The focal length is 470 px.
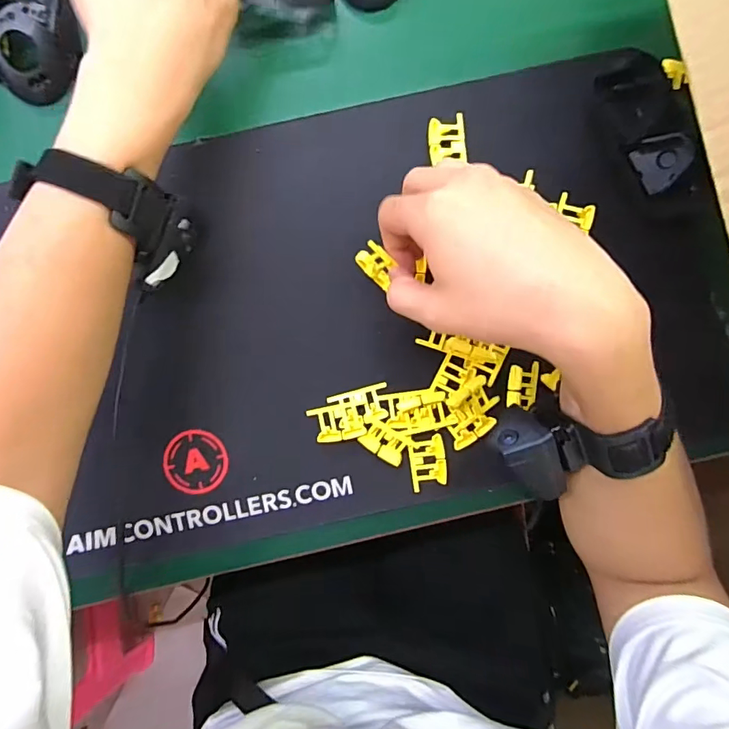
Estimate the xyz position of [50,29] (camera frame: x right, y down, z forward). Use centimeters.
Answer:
(-23.2, -24.7, 34.7)

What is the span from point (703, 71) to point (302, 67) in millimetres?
278

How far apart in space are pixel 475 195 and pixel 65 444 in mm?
257

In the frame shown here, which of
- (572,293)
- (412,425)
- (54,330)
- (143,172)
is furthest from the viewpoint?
(412,425)

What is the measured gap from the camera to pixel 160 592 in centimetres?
109.8

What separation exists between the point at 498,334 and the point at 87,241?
222 millimetres

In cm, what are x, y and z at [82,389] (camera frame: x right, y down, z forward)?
(-15.9, 1.4, 26.5)

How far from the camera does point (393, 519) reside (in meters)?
0.359

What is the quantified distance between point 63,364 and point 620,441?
30.3 cm

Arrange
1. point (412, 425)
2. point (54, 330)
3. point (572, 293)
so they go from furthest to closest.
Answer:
point (412, 425) → point (54, 330) → point (572, 293)

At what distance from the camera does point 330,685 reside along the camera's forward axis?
1.450ft

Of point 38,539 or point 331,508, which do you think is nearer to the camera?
point 38,539

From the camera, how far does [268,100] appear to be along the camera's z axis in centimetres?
37.3

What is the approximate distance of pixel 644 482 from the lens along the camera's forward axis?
27.4 centimetres

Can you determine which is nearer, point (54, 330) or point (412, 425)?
point (54, 330)

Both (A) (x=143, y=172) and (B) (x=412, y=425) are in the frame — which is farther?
(B) (x=412, y=425)

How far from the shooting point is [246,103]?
1.219 feet

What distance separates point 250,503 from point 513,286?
0.246 meters

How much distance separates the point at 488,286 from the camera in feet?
0.767

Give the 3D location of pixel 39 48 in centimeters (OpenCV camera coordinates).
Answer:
(-23.9, -23.3, 34.6)

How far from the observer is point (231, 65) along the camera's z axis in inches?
14.72

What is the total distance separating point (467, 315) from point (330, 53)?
27.6cm

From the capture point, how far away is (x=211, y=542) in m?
0.352
